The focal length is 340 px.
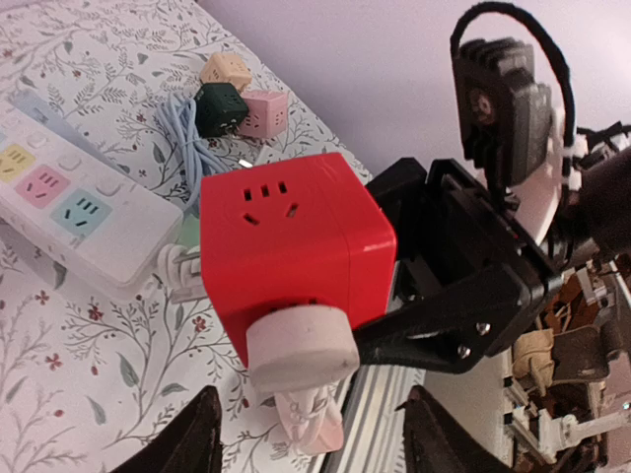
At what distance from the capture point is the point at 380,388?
1.415 ft

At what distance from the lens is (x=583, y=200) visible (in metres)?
0.145

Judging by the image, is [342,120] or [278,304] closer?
[278,304]

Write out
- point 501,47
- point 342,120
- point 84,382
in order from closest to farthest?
point 501,47, point 84,382, point 342,120

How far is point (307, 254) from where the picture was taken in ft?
0.314

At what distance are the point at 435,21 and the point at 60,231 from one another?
2.254 ft

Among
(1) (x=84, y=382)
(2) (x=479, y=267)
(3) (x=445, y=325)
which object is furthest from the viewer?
(1) (x=84, y=382)

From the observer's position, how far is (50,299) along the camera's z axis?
22.1 cm

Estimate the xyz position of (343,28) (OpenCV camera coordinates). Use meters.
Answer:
(0.065, -0.426, 0.614)

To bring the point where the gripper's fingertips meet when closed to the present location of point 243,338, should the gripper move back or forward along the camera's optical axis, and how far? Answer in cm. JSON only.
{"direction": "forward", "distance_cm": 2.4}

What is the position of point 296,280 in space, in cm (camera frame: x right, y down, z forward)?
(-0.5, 1.5, 10.2)

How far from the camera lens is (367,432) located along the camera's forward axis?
1.241ft

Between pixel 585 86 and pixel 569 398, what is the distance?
102.26 inches

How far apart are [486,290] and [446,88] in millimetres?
631

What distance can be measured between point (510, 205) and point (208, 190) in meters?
0.136

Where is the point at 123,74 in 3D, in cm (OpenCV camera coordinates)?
(-26.2, -21.8, 38.1)

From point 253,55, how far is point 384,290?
675 millimetres

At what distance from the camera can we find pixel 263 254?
3.73 inches

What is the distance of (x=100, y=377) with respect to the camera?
0.223 metres

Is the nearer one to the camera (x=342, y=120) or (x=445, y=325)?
(x=445, y=325)

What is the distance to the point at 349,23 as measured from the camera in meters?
0.605

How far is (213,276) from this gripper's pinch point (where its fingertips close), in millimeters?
49

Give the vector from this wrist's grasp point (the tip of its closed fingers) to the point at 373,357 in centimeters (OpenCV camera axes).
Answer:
(2.5, -0.1, 3.9)

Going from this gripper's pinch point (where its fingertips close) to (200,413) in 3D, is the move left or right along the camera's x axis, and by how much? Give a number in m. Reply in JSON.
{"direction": "left", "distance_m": 0.029}

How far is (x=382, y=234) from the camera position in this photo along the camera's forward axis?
9.9 centimetres

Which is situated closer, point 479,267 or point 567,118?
point 567,118

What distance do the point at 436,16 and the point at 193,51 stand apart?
0.465m
